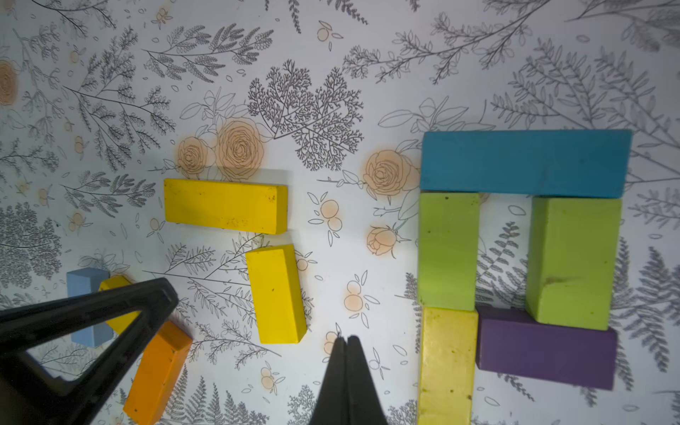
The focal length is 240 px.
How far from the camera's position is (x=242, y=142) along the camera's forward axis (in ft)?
0.560

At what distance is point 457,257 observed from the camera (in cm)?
12.8

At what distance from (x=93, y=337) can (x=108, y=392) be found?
15.1 cm

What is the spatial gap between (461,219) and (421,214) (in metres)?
0.021

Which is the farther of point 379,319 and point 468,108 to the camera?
point 379,319

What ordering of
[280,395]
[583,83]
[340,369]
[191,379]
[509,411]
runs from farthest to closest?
[191,379] > [280,395] > [509,411] > [583,83] > [340,369]

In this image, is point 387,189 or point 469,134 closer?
point 469,134

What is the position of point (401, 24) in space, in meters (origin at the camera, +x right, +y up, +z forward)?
(0.034, 0.103, 0.139)

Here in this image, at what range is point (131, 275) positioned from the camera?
208 mm

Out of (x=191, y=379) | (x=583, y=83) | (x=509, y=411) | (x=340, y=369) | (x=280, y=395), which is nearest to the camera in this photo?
(x=340, y=369)

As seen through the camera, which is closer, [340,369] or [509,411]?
[340,369]

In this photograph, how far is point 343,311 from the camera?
0.163 metres

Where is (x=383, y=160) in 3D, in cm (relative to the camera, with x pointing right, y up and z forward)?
(2.5, 3.1, 14.8)

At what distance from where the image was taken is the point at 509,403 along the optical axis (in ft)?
0.468

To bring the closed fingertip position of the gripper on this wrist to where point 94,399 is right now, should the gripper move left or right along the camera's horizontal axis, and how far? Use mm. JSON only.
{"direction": "left", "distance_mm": 108}

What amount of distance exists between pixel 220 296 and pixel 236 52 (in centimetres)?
16.8

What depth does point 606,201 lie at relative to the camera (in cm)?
11.0

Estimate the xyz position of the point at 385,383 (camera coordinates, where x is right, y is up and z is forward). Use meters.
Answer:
(0.028, -0.106, 0.160)

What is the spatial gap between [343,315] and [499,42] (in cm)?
17.6

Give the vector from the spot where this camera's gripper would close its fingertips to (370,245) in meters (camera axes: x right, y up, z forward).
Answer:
(0.017, 0.032, 0.059)

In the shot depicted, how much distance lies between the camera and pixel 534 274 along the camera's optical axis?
0.126 metres

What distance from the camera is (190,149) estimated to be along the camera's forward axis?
18.2 cm

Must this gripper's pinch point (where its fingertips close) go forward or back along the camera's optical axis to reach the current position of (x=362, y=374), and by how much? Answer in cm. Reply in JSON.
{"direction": "back", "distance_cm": 2.2}

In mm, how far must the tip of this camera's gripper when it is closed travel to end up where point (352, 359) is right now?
17

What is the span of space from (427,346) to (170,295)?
0.487 feet

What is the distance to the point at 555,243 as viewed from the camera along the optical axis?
11.7cm
